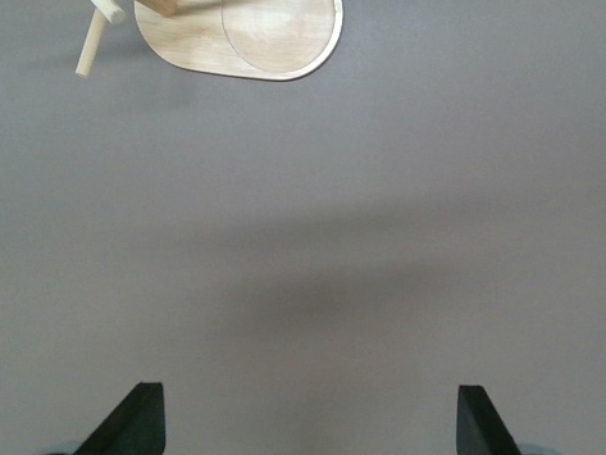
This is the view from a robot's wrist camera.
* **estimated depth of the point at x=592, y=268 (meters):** 0.57
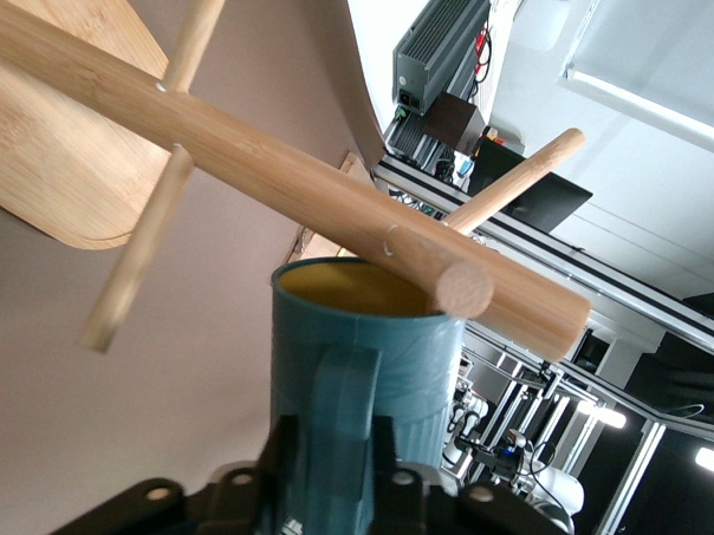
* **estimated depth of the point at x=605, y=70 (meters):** 2.65
